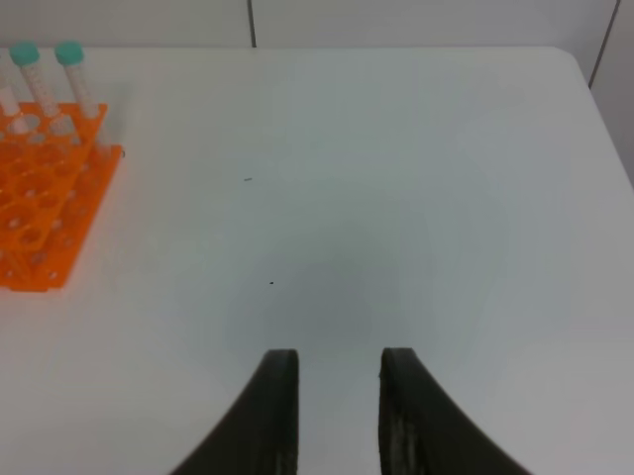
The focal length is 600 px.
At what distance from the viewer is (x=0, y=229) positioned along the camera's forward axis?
452 millimetres

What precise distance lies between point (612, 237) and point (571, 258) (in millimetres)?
48

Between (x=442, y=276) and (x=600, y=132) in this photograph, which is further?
(x=600, y=132)

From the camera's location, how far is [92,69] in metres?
0.670

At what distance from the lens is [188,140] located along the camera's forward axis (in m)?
0.591

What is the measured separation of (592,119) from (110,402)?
618mm

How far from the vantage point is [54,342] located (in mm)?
438

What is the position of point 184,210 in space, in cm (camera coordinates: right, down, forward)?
(-11.7, -2.4, 52.6)

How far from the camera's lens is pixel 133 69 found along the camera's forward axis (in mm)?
670

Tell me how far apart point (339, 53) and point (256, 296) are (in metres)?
0.351

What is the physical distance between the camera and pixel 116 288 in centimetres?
47.0

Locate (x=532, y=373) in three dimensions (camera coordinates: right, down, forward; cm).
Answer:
(14.8, 9.4, 42.2)

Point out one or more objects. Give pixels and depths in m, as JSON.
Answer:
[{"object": "rack", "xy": [40, 198], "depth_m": 0.469}, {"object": "white table", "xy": [396, 198], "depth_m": 0.537}]

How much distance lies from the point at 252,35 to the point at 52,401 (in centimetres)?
46.1

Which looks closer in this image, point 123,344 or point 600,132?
point 123,344

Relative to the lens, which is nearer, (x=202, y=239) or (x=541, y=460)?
(x=541, y=460)

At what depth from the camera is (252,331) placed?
0.444 meters

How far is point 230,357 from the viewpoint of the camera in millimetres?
429
